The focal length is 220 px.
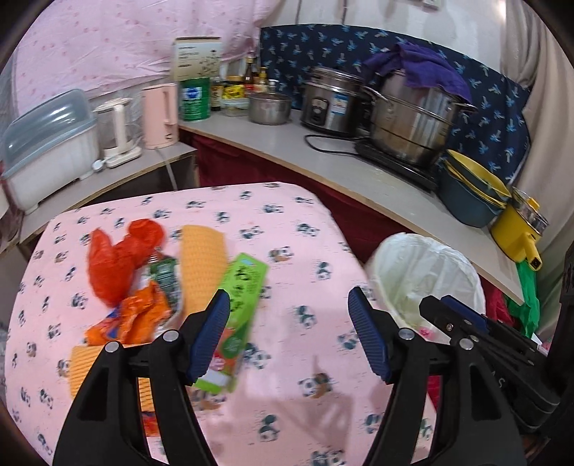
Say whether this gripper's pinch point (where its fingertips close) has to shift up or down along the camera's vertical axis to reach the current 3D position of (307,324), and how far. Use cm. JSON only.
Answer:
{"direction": "down", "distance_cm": 8.0}

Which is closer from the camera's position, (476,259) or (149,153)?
(476,259)

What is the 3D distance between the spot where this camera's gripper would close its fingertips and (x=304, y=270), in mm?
193

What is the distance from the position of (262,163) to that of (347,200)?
0.923 ft

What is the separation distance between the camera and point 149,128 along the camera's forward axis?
0.623m

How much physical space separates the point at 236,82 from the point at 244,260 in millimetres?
1044

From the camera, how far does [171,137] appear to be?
69.0 centimetres

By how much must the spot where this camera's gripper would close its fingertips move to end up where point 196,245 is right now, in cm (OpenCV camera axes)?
(-10.4, -2.0, 10.7)

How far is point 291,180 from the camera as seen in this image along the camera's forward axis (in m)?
0.570

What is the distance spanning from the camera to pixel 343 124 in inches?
28.76

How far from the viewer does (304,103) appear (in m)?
0.744

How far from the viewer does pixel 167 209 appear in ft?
1.270

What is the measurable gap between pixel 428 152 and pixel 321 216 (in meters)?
0.426

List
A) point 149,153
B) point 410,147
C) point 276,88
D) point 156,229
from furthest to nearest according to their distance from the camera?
point 276,88 → point 149,153 → point 410,147 → point 156,229

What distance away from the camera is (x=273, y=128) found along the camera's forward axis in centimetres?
74.2

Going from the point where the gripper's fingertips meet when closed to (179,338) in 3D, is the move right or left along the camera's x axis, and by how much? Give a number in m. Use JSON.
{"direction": "left", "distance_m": 0.042}

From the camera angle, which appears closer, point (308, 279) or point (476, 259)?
point (308, 279)

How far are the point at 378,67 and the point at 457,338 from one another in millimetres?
650

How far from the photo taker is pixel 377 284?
0.296 m

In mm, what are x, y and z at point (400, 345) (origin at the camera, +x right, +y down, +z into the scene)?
(44, 44, 70)

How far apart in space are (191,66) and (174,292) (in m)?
0.842

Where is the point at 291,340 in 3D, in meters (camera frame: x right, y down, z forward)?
(0.004, 0.127, 0.238)

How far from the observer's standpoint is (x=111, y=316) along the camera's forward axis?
0.203m

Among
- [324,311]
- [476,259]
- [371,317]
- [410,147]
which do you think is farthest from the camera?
[410,147]

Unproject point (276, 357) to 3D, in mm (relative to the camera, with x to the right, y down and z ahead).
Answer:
(-13, 140, 220)

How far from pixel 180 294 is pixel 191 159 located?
0.605 meters

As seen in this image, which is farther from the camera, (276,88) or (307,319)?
(276,88)
